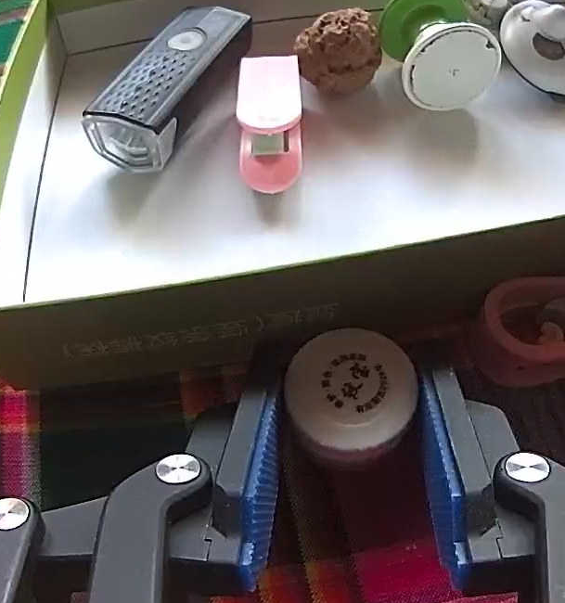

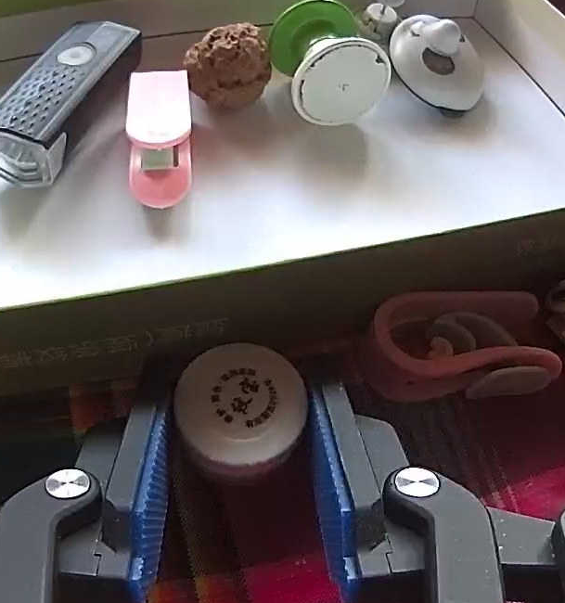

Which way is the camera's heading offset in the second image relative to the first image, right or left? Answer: right
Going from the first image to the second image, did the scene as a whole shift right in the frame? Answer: no
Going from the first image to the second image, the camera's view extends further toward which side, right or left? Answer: right
